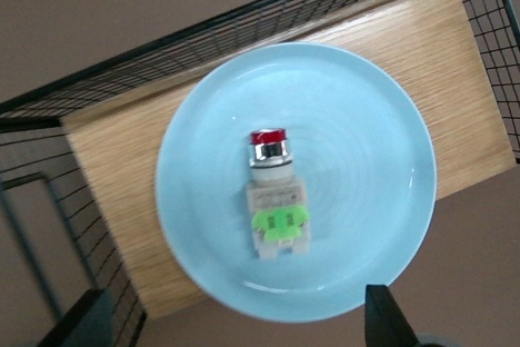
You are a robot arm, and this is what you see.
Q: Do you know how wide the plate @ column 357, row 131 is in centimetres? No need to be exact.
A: 18cm
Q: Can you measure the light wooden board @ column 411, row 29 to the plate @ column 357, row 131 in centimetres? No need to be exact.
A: 8cm
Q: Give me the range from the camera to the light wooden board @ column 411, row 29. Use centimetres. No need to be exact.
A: 29cm
